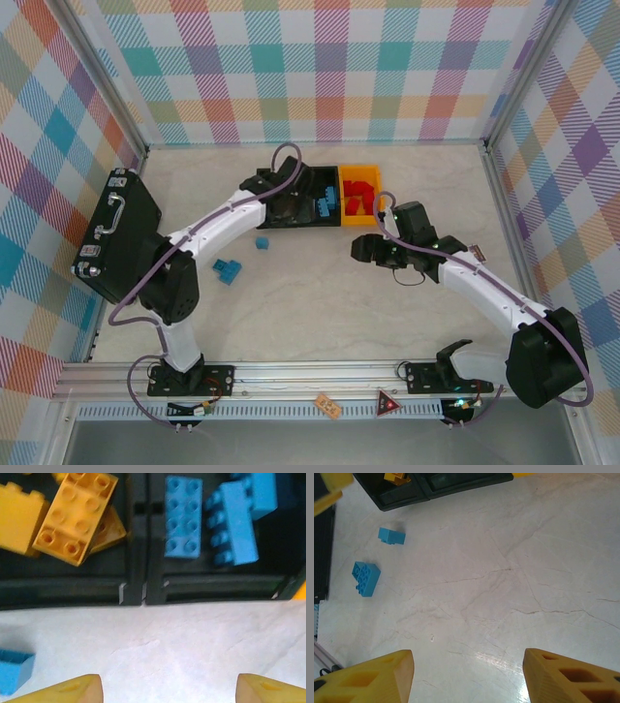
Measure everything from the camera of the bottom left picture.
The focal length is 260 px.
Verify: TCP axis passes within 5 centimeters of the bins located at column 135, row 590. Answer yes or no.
Yes

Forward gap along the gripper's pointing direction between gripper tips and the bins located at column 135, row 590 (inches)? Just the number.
3.4

